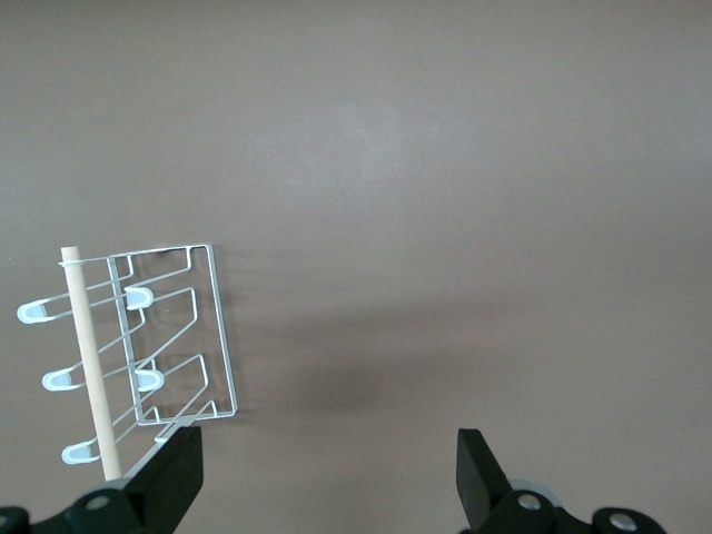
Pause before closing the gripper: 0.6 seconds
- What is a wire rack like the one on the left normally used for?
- It is normally used to hold or organise items.
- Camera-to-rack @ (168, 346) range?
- 22.3 inches
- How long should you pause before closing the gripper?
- 0.6 seconds
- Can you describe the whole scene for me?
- A wire frame with several looped arms and a pale rod sits on the left, near one of my gripper fingers. The rest of the view is a plain, slightly shiny grey surface with soft shadows. Both of my gripper fingers show along the bottom edge.
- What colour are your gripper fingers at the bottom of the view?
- Black
